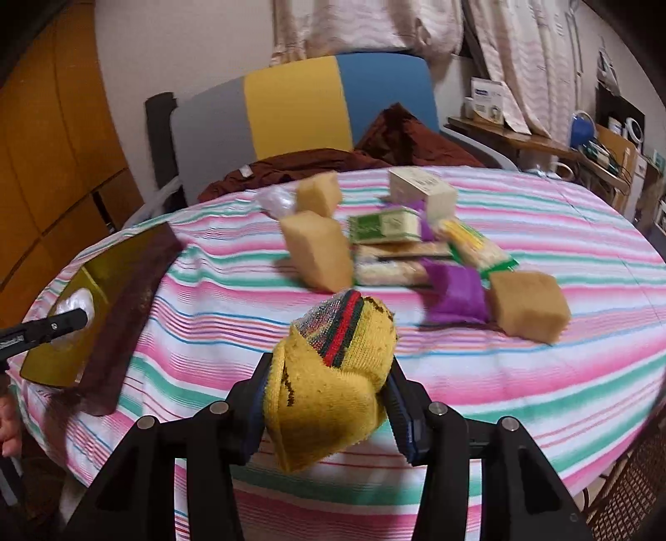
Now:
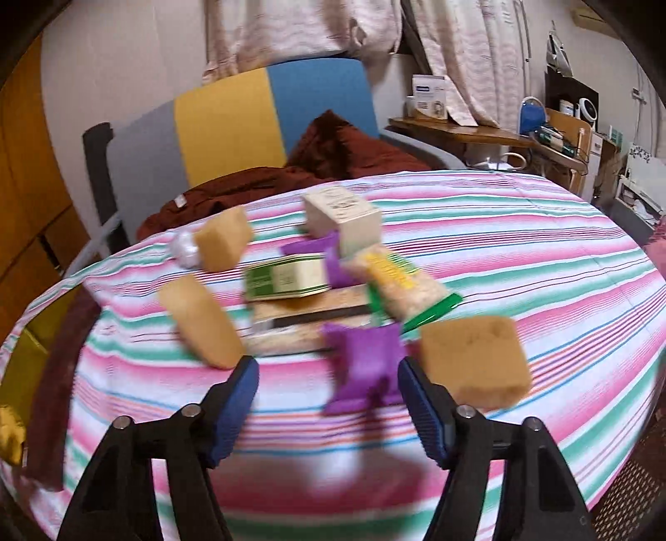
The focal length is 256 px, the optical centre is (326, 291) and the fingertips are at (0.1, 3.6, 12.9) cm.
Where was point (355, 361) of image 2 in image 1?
[451, 283]
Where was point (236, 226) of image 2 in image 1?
[331, 186]
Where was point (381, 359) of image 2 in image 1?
[468, 287]
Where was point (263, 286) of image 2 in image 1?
[368, 231]
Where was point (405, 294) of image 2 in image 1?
[477, 251]
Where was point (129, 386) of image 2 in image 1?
[226, 306]
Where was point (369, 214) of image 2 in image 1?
[448, 191]
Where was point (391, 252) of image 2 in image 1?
[463, 223]
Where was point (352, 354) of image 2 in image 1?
[449, 278]
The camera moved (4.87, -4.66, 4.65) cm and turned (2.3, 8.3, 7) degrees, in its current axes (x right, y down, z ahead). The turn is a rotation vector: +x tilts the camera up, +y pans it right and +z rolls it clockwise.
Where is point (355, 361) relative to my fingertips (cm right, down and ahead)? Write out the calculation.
Same point in image 1: (451, 283)
Lens distortion: small
With the camera's turn undone = (451, 283) rotated by (-2.3, -8.3, -7) degrees = (407, 281)
Shift in y = 281 - 361 = -80 px
Pixels from centre = 281 - 291 = -10 px
Depth = (focal length · move down - pixels from centre · move ahead) / shift = (256 · (-4.66) - (-10) · 4.65) / (-80) = (-1192.96 - (-46.5)) / (-80) = -1146.46 / (-80) = 14.3 cm
Right of the camera = (x - centre x) · depth / focal length = (355 - 326) · 14.3 / 256 = 1.6 cm
Down from the camera = (y - centre y) · depth / focal length = (361 - 291) · 14.3 / 256 = 3.9 cm
From the fingertips = (right, down, depth) - fingertips = (1.6, 3.9, 14.3) - (0.1, 3.6, 12.9) = (1.5, 0.3, 1.4) cm
Would the fingertips close on that exact spot? maybe
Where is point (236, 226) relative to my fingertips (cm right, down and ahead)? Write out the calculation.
Same point in image 1: (331, 186)
Lens distortion: too large to triangulate
Estimated depth ≈ 28.0 cm
Right of the camera ≈ -10.6 cm
Down from the camera ≈ -7.6 cm
From the fingertips = (right, down, depth) - fingertips = (-10.6, -7.6, 28.0) - (0.1, 3.6, 12.9) = (-10.7, -11.2, 15.1) cm
Would the fingertips close on that exact spot? no
